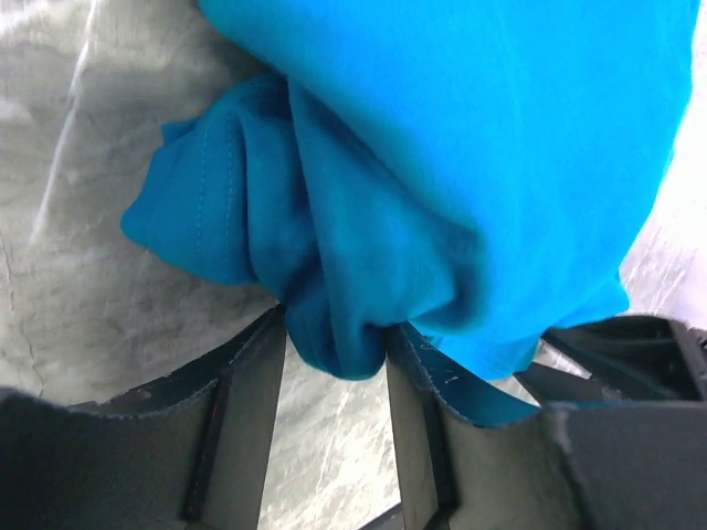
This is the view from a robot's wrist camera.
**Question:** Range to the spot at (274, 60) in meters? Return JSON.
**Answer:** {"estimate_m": 0.099}

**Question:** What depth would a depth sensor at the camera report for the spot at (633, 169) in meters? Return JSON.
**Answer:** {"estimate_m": 0.147}

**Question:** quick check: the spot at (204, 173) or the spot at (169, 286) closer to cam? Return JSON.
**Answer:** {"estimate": "spot at (204, 173)"}

